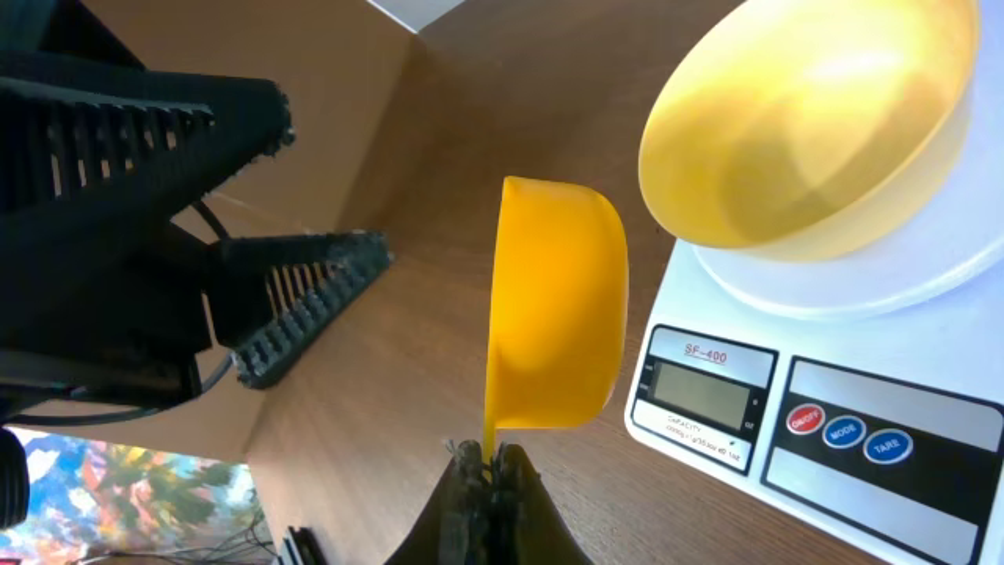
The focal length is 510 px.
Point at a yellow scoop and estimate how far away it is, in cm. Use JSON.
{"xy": [559, 281], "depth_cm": 10.2}
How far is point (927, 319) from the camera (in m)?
0.182
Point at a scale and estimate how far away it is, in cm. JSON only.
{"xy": [818, 386], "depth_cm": 20.3}
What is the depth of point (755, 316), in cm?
23.1
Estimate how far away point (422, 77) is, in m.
0.815
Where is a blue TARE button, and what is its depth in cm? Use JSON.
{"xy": [887, 444], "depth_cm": 18.1}
